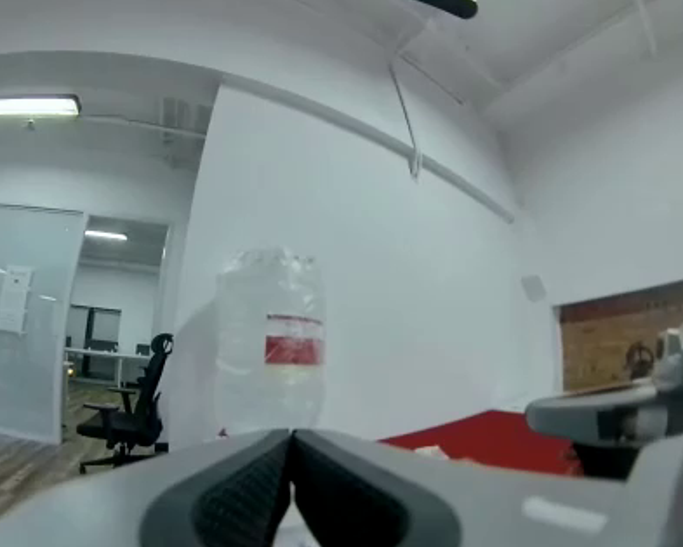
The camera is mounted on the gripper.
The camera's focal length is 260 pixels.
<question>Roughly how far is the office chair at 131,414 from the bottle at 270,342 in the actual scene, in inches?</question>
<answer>It's about 76.5 in.</answer>
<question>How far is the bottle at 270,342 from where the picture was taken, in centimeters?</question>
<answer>46.6 cm, roughly.</answer>
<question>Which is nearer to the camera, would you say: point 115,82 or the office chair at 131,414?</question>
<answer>That would be point 115,82.</answer>
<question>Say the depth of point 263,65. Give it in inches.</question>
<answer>38.7 in, roughly.</answer>
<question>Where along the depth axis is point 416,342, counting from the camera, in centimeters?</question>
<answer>It's about 109.5 cm away.</answer>
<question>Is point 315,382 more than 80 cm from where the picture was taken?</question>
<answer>nope</answer>
